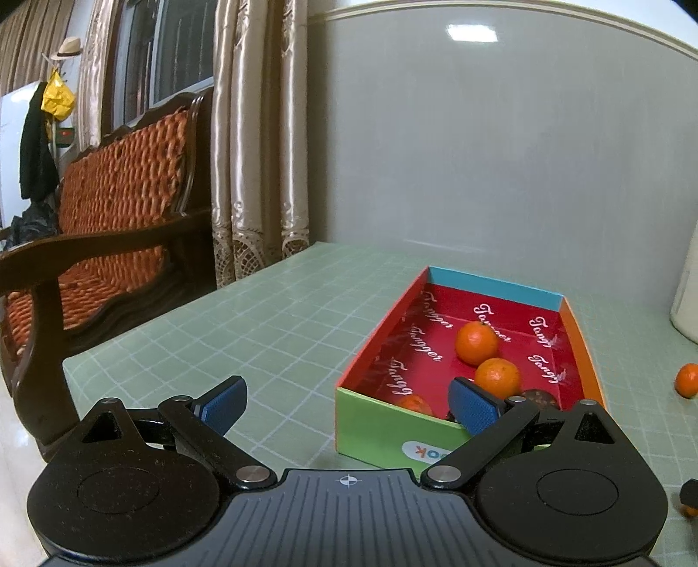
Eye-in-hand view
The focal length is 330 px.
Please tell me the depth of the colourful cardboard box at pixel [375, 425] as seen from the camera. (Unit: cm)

16.8 cm

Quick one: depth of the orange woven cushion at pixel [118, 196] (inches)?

33.2 in

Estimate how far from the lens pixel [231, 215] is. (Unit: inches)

25.0 in

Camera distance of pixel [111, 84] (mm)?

1119 mm

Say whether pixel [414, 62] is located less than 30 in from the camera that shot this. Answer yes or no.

yes

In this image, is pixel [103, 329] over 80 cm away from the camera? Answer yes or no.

no

